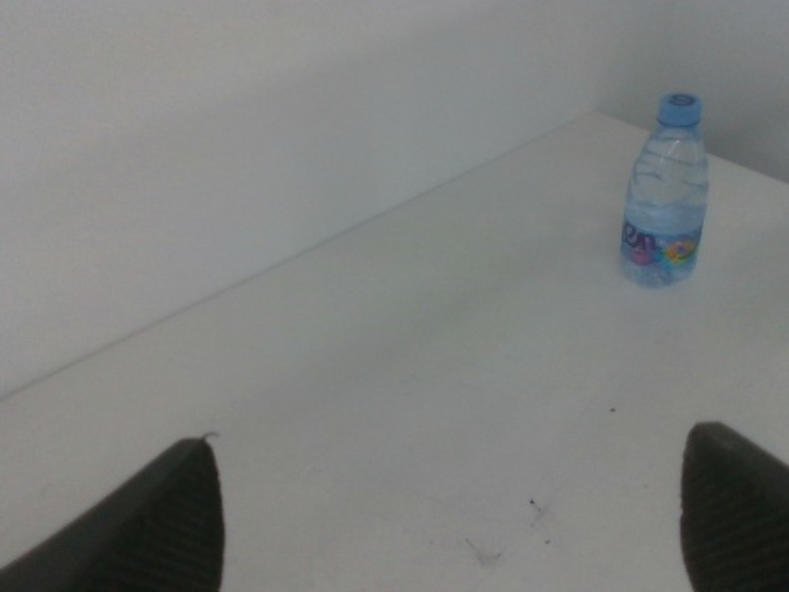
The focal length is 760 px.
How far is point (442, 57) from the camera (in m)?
0.756
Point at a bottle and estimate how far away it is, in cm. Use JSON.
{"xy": [667, 183], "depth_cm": 58.4}
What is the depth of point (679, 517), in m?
0.478
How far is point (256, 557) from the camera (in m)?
0.488
